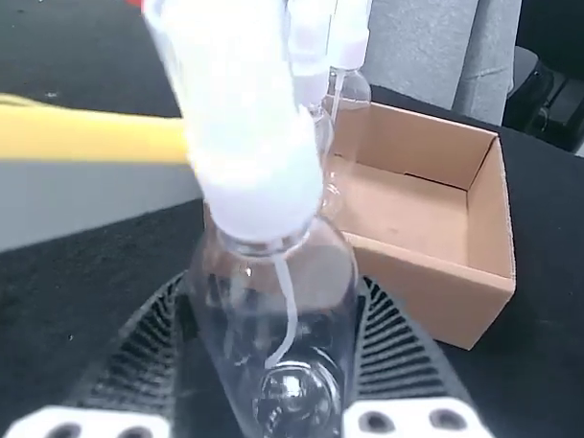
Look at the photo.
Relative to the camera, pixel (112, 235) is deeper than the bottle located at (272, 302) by 160 millimeters.
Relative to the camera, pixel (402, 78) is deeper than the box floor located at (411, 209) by 346 millimeters.
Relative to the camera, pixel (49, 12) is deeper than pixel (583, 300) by 222 millimeters.
